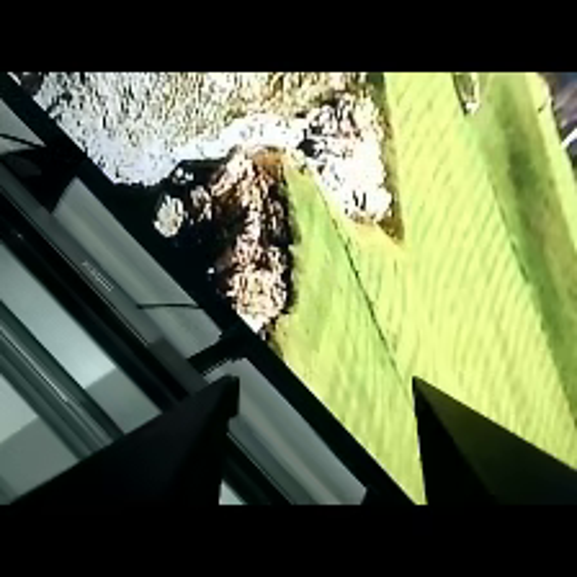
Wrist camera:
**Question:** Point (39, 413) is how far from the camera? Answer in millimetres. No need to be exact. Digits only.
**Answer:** 335

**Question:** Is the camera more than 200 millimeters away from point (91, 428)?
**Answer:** yes

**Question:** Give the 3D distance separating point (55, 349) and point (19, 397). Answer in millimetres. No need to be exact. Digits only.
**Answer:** 34

